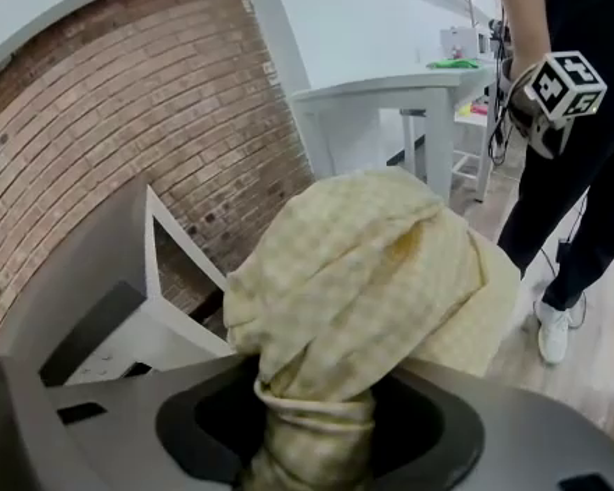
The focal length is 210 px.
Would the cloth seen at (349,293) be farther from the viewpoint than the spot at (271,95)? Write "absent" for anything that's not in the picture. Answer: Nope
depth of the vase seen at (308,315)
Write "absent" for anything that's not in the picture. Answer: absent
Give me the depth of the spot at (193,155). Answer: 0.751 metres
What depth would a depth sensor at the camera report for the spot at (479,271)? Answer: 0.068 metres
